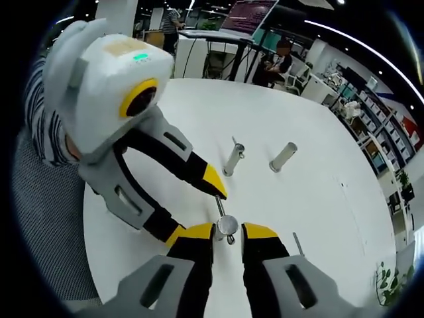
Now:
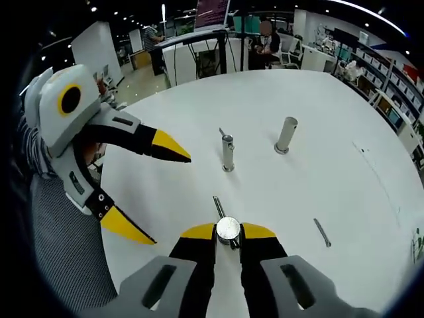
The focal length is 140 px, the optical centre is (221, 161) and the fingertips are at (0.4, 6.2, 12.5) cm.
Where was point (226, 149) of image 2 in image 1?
[234, 156]
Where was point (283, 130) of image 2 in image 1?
[282, 152]
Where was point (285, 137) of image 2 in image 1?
[282, 158]
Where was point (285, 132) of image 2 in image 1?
[283, 154]
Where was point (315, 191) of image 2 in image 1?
[297, 210]
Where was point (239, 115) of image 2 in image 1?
[245, 126]
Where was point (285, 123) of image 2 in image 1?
[286, 147]
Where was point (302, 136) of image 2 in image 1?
[296, 160]
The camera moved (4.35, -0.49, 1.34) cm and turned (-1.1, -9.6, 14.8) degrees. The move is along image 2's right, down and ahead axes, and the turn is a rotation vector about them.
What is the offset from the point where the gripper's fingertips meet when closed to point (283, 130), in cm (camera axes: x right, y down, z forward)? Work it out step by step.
In image 1: (282, 152)
Lens distortion: small
Corrected for the turn = (282, 152) rotated by (1.1, 9.6, -14.8) degrees = (307, 128)
Disparity in x = 307 - 283 = 24 px
Pixels from centre = 307 - 221 = 86 px
Depth = (focal length * move right - pixels from centre * move ahead) / disparity = (140 * 4.35 - 86 * 1.34) / 24 = (609 - 115.24) / 24 = 493.76 / 24 = 20.6 cm
Right of the camera ~ 10.0 cm
Down from the camera ~ -5.0 cm
From the fingertips = (right, down, depth) - fingertips = (10.0, -5.0, 20.6) - (0.4, 6.2, 12.5) = (9.6, -11.2, 8.1) cm
Would the fingertips close on that exact spot? no
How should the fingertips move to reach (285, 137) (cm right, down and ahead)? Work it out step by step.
In image 1: (282, 158)
Lens distortion: small
Corrected for the turn = (282, 158) rotated by (1.1, 9.6, -14.8) degrees = (309, 135)
Disparity in x = 309 - 285 = 24 px
Pixels from centre = 309 - 221 = 88 px
Depth = (focal length * move right - pixels from centre * move ahead) / disparity = (140 * 4.35 - 88 * 1.34) / 24 = (609 - 117.92) / 24 = 491.08 / 24 = 20.5 cm
Right of the camera ~ 10.2 cm
Down from the camera ~ -3.9 cm
From the fingertips = (right, down, depth) - fingertips = (10.2, -3.9, 20.5) - (0.4, 6.2, 12.5) = (9.8, -10.1, 8.0) cm
Would the fingertips close on that exact spot? no
